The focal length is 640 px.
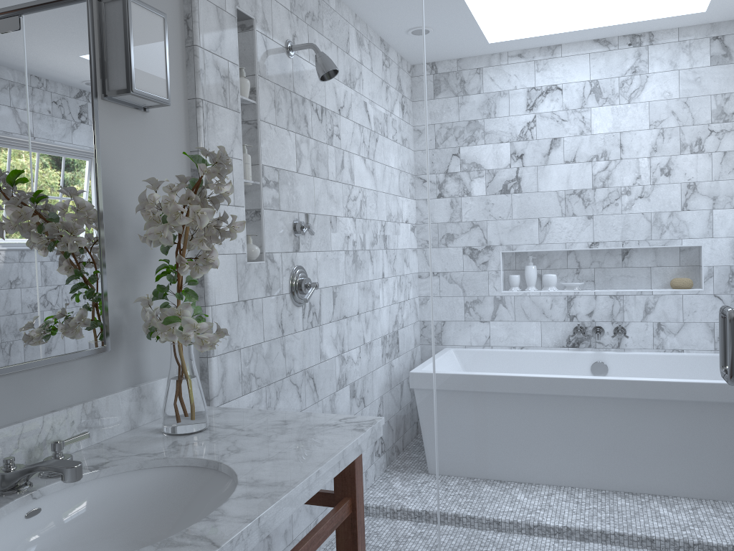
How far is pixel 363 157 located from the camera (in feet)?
19.6

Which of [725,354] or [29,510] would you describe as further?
[725,354]

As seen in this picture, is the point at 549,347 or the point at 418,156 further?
the point at 418,156

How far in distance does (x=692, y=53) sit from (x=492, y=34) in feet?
6.15

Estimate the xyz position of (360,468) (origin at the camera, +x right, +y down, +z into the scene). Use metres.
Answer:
(-0.02, 0.50, 1.65)

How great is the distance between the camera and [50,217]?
1451mm

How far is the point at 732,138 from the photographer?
5.58 meters

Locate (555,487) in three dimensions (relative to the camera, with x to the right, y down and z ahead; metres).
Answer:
(1.31, 1.47, 4.41)

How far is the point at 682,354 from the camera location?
506cm

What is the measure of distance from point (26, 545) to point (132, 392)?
0.51 m

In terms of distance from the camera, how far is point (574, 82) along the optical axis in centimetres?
622

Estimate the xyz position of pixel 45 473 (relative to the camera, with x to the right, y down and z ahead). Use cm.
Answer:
(-68, 42, 134)

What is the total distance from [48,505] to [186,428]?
0.38 m

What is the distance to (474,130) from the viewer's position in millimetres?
6448

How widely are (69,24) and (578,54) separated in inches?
226

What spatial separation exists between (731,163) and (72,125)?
18.4 ft

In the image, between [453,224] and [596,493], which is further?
[453,224]

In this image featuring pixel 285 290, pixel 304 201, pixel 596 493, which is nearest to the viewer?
pixel 596 493

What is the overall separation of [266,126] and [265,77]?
50cm

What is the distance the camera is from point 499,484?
14.9 feet

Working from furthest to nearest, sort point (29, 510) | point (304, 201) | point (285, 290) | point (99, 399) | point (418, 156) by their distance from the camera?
point (418, 156)
point (304, 201)
point (285, 290)
point (99, 399)
point (29, 510)

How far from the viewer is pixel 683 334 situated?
16.9 ft

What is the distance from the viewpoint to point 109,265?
1.66 meters
